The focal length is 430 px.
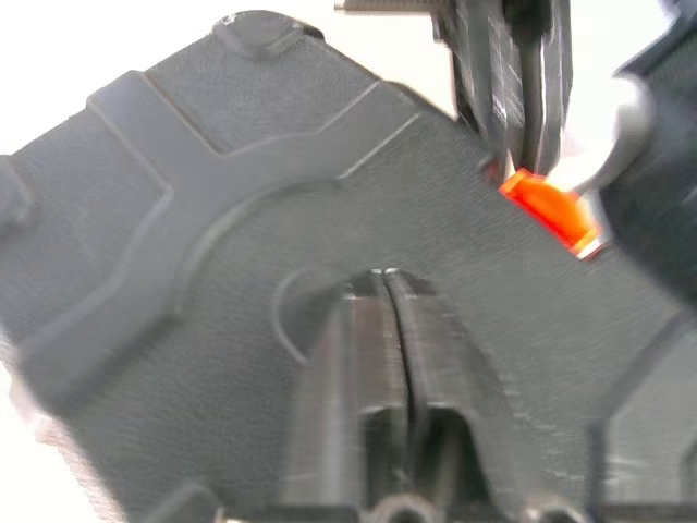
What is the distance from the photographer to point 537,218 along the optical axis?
0.125 metres

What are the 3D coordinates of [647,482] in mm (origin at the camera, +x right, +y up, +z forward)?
(65, -49, 94)

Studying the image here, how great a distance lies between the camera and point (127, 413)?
93 millimetres

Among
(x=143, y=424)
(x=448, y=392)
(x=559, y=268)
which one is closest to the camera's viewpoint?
(x=448, y=392)

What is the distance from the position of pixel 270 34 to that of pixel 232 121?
0.096 feet

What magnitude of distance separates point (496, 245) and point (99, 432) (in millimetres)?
106

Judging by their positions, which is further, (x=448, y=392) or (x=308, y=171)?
(x=308, y=171)

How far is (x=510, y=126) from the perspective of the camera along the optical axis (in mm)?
122

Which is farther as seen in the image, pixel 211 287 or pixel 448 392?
pixel 211 287

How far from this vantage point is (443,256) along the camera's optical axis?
117mm

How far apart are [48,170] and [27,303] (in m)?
0.045

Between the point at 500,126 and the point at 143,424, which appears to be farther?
the point at 500,126

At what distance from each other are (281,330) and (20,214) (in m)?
0.082

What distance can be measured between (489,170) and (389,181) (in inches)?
1.25

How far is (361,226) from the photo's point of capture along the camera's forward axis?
120mm

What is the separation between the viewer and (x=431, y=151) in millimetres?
133

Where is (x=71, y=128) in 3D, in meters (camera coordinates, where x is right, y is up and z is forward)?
(-0.089, 0.043, 0.137)

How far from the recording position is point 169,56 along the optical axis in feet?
0.501

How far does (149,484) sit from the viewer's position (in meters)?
0.087

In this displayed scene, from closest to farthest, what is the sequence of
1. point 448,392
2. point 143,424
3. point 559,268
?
point 448,392
point 143,424
point 559,268

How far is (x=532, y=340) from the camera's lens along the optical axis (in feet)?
0.353

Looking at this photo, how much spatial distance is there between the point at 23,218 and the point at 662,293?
0.175 meters

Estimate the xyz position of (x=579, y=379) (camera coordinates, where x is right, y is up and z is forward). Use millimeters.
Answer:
(56, -29, 104)
